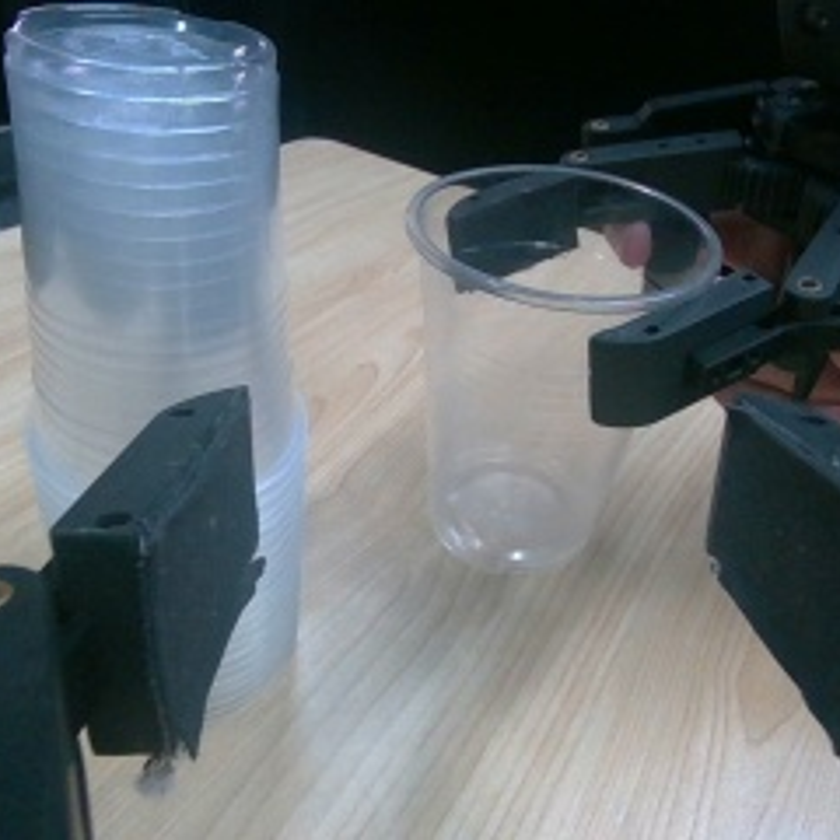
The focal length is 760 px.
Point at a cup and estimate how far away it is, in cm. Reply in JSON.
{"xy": [558, 250], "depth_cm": 20.5}
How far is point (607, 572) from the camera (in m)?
0.303
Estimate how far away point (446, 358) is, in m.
0.176
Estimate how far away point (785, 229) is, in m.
0.210
